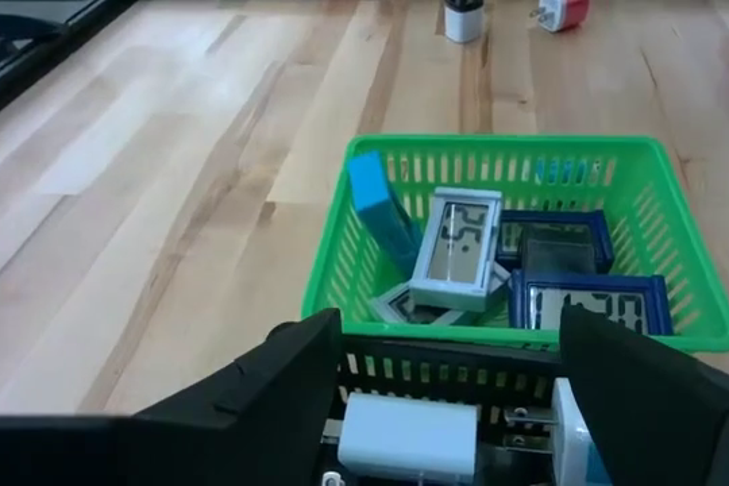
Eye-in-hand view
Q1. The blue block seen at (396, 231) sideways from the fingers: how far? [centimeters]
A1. 1.8 centimeters to the left

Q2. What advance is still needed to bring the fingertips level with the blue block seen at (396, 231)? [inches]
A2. 3.7 inches

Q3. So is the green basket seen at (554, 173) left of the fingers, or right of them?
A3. Right

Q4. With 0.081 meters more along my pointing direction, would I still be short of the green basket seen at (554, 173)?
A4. Yes

